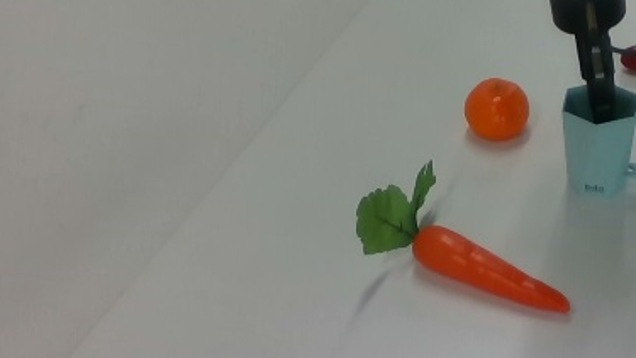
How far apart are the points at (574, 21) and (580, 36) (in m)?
0.02
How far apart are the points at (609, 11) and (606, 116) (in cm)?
13.5
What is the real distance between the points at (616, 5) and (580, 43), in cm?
6.2
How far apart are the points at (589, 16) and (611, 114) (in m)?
0.14
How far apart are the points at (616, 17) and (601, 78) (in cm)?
6.2
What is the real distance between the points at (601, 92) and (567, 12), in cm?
9.0
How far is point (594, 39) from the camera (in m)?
1.02
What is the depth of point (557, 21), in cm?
103.0
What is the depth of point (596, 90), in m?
1.03
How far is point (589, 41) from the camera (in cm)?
102.2
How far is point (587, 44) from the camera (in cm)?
102.5
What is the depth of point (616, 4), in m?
1.00
